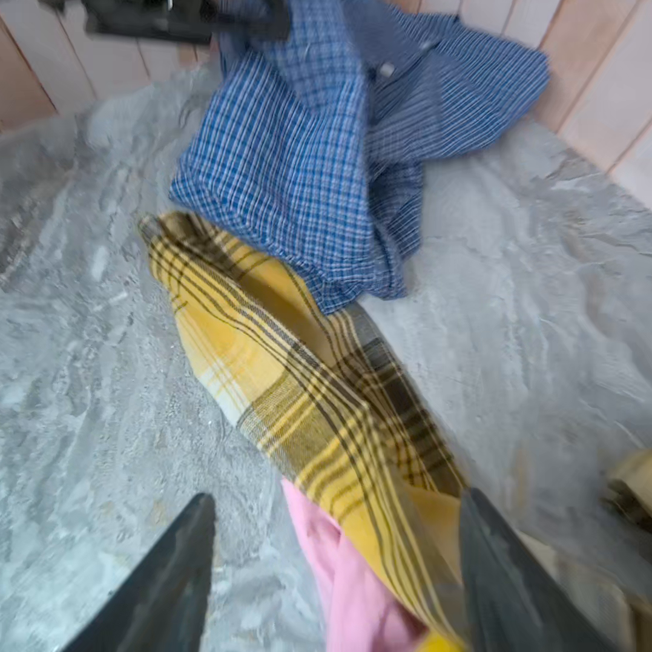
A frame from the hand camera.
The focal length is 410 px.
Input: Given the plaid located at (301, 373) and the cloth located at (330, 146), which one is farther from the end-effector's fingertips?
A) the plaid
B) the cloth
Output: B
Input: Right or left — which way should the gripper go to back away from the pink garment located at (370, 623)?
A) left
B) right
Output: A
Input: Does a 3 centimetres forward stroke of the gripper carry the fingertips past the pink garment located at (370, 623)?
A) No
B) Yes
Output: A
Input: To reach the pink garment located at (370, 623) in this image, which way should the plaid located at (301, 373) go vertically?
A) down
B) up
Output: A
